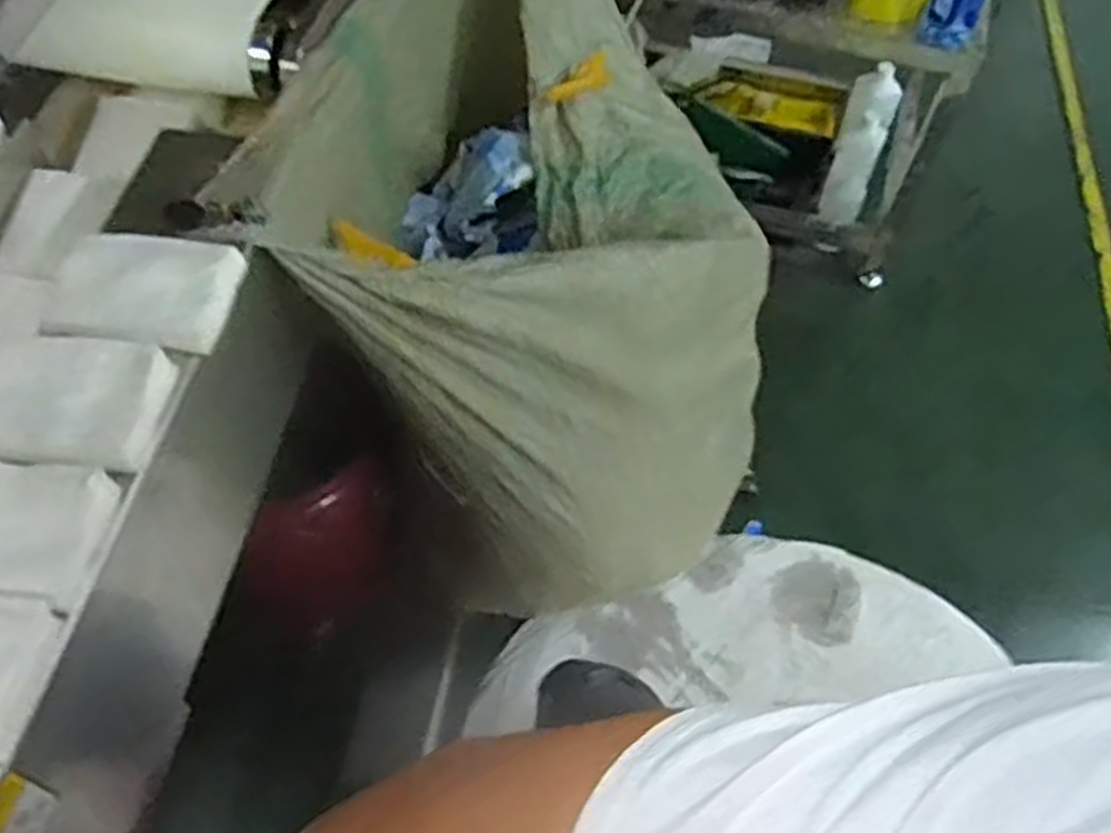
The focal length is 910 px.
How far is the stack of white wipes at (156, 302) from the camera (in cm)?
54.4
